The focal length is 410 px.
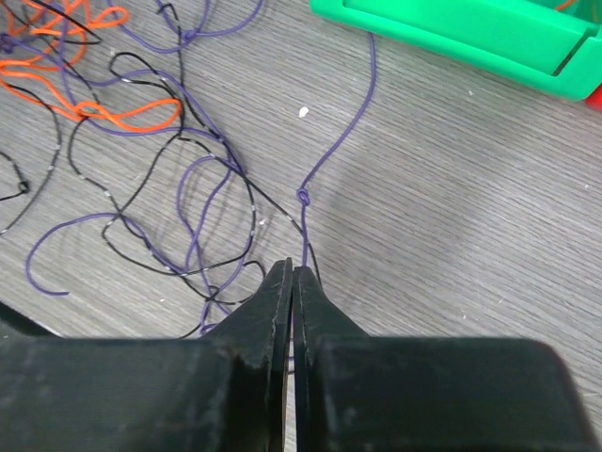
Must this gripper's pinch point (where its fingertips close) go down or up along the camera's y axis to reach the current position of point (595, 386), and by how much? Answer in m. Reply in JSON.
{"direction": "down", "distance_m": 0.063}

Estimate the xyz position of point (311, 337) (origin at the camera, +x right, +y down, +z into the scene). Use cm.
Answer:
(0.2, 2.2, 8.1)

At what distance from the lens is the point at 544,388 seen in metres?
0.03

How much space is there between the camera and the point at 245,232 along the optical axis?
225mm

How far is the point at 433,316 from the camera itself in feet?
0.69

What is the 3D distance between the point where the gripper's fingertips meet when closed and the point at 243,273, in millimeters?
84

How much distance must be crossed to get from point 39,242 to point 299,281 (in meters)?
0.19

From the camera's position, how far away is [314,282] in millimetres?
122

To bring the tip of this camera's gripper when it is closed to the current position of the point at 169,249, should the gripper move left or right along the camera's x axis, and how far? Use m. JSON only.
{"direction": "left", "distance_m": 0.072}

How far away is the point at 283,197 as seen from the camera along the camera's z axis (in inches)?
8.60

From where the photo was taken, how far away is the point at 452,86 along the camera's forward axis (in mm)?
197

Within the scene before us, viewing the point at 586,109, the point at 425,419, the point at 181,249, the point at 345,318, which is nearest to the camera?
the point at 425,419

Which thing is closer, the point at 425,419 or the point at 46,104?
the point at 425,419

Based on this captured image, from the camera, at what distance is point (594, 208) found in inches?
7.54

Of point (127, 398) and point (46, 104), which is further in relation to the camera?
point (46, 104)

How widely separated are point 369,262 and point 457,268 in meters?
0.04

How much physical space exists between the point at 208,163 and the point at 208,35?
0.07 m

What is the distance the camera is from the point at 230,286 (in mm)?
230

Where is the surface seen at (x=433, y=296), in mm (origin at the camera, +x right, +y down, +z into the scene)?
(68, 36, 210)

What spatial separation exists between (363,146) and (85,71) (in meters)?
0.16

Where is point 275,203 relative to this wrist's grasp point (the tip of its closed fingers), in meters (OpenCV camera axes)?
(-0.010, -0.029, 0.070)

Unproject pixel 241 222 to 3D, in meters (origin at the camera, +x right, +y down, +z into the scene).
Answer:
(-0.033, -0.002, 0.225)

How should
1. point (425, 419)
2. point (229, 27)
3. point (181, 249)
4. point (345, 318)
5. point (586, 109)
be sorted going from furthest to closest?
point (181, 249) → point (229, 27) → point (586, 109) → point (345, 318) → point (425, 419)

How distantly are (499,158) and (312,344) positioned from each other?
0.16m

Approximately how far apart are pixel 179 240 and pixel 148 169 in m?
0.04

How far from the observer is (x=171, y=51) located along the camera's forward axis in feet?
0.72
